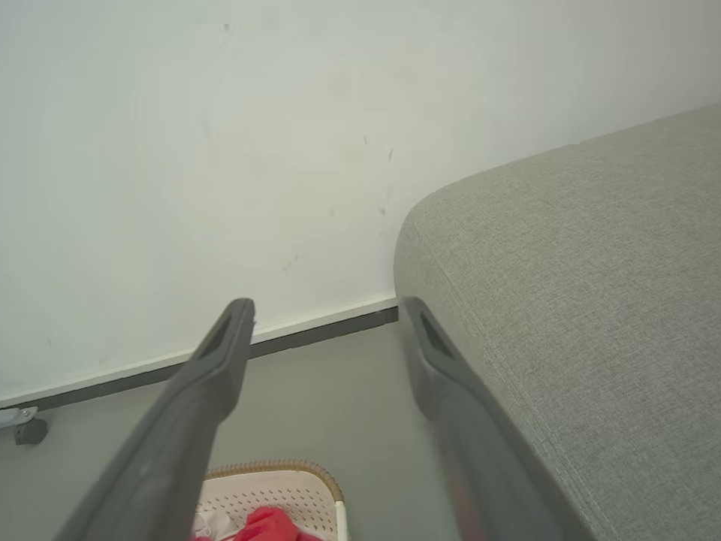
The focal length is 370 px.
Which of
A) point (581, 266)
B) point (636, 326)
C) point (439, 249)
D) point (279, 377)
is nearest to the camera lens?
point (636, 326)

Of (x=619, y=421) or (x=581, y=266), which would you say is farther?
(x=581, y=266)

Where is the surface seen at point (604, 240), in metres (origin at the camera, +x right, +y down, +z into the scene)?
(0.195, -0.024, 0.302)

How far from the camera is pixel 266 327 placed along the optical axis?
0.766 meters

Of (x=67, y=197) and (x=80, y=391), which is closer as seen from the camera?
(x=67, y=197)

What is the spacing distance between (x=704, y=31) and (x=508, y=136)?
31.4cm

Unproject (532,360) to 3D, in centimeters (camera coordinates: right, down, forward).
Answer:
(12.0, 6.3, 25.6)

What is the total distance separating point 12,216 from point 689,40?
1.132 meters

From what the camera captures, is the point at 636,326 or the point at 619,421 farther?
the point at 636,326

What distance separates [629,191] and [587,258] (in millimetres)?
102

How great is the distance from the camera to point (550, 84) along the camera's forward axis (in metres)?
0.590

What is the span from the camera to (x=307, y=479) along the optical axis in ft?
1.399

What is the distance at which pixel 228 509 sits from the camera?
464mm

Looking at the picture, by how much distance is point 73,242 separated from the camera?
2.069 ft

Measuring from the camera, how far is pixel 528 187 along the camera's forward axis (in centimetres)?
40.8

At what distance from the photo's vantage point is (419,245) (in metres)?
0.443

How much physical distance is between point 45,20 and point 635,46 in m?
0.841

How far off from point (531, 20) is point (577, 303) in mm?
477

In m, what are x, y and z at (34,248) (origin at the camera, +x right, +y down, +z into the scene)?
(-0.598, -0.043, 0.628)

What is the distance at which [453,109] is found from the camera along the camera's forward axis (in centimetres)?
59.4

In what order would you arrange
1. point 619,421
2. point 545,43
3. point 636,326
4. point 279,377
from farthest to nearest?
point 279,377, point 545,43, point 636,326, point 619,421

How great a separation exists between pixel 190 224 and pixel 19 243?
1.054ft

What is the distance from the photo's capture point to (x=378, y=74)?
55.9 cm
